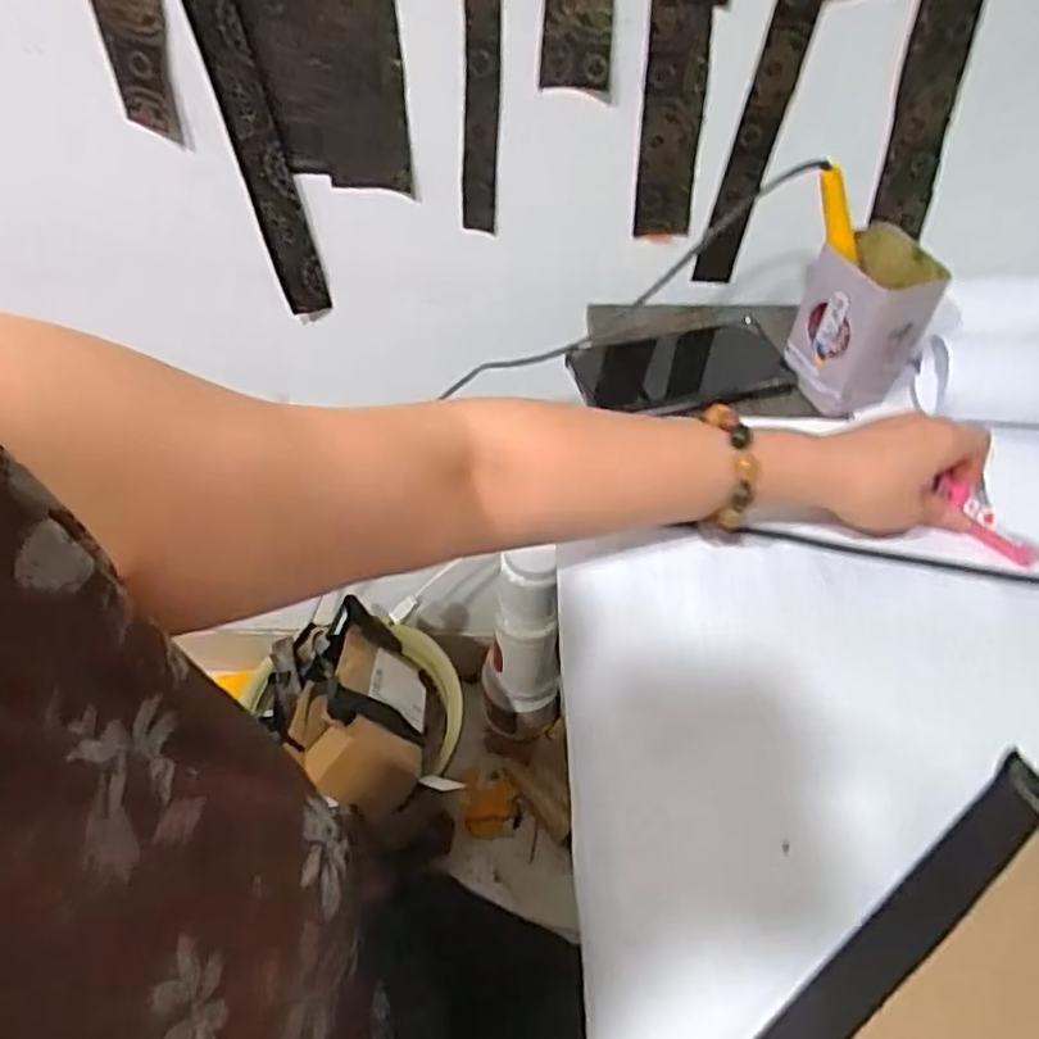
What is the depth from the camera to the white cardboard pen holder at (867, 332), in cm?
56.8
